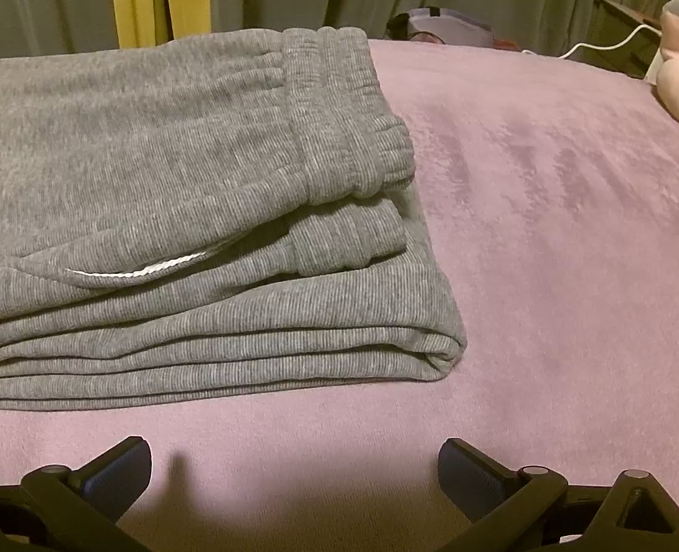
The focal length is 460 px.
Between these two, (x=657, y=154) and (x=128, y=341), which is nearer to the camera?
(x=128, y=341)

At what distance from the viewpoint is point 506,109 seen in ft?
1.235

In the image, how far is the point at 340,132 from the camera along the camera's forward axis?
7.88 inches

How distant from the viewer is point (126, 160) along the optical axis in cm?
21.0

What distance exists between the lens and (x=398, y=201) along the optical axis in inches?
8.80

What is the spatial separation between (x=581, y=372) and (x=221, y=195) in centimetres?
19.7

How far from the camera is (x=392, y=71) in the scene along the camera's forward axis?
0.399 metres

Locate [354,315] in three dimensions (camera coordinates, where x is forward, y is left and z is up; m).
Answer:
(0.186, -0.006, -0.016)

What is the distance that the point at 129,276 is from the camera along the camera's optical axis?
171mm

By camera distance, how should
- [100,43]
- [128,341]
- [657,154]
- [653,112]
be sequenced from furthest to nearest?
1. [100,43]
2. [653,112]
3. [657,154]
4. [128,341]

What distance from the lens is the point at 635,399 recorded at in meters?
0.213

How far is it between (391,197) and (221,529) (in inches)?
6.44

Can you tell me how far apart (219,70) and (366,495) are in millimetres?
240

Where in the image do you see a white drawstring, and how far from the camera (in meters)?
(139, 270), 0.174 meters

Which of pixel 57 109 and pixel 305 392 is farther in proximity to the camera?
pixel 57 109

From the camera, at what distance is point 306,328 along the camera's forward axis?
18.6cm

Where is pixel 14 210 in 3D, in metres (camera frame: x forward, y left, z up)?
(0.199, 0.168, 0.040)

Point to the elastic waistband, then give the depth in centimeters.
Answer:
(338, 116), 20.9 centimeters

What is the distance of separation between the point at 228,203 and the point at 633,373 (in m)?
0.230
